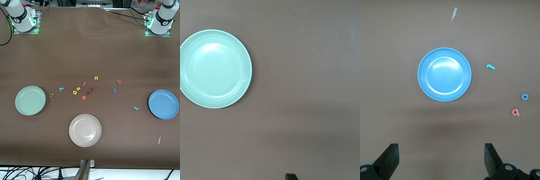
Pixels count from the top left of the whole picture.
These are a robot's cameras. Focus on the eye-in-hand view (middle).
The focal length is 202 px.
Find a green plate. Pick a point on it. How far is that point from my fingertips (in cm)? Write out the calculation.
Where the fingertips would meet: at (227, 178), depth ≈ 16.4 cm
Green plate: at (212, 67), depth ≈ 53.3 cm
Ahead = object depth − fingertip depth = 53.3 − 16.4 = 36.9 cm
Right of the fingertips ≈ -6.5 cm
Down from the fingertips ≈ -15.8 cm
Total distance = √(ahead² + right² + down²) = √(36.9² + (-6.5)² + (-15.8)²) = 40.7 cm
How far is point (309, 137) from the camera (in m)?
0.57
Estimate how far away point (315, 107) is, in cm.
55.3
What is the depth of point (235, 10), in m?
0.50
